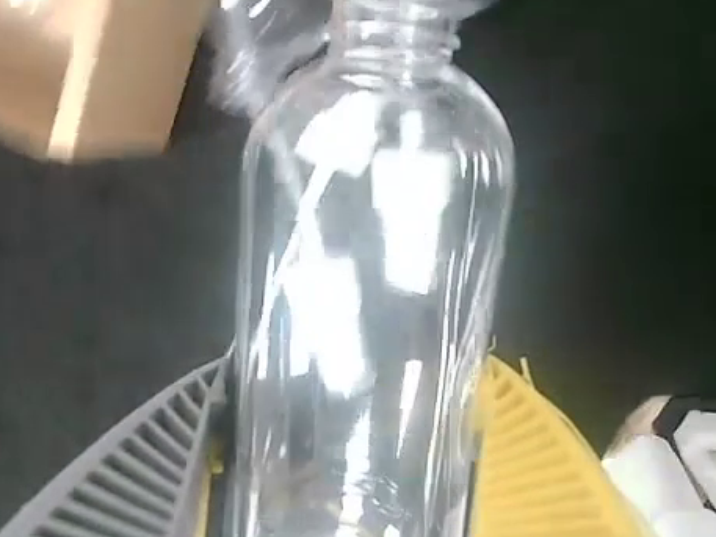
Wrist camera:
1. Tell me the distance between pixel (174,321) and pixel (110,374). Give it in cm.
Just about 3.6 cm.
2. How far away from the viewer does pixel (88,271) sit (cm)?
I'd estimate 26.5 cm.
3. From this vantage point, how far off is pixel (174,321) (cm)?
Roughly 25.7 cm from the viewpoint.
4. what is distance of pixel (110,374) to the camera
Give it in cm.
26.8 cm or so.
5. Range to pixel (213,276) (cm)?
Roughly 24.9 cm from the viewpoint.
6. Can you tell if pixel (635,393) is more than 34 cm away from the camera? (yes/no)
no
